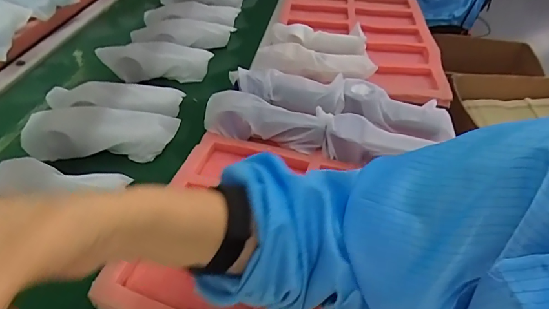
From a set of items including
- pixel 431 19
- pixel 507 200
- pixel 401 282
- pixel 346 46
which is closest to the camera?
pixel 507 200

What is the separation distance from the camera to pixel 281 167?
37.1 cm

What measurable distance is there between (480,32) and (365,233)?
4.887 ft

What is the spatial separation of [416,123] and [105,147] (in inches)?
17.30

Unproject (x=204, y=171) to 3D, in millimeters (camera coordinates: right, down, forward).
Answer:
(-92, 22, 526)

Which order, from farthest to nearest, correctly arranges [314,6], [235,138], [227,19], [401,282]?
[314,6], [227,19], [235,138], [401,282]

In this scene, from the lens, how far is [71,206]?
0.243 metres

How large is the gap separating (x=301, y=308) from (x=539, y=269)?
0.674 feet

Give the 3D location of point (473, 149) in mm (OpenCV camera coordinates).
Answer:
(135, -4, 266)

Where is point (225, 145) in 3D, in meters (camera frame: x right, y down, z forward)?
(-0.069, -0.013, 0.564)

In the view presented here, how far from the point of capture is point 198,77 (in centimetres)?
73.9

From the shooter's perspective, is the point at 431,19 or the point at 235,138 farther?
the point at 431,19

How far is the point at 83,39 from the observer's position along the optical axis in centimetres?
97.3

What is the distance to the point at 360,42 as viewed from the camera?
746mm

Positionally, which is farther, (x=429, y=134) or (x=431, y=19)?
(x=431, y=19)

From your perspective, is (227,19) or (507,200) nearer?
(507,200)

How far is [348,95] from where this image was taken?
0.580 m

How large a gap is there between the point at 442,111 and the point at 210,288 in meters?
0.423

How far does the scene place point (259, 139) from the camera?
1.854ft

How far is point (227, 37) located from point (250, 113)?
1.086ft

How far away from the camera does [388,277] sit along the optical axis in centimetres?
28.1

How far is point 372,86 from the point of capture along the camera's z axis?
1.950 feet

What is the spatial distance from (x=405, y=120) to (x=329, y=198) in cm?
29.3
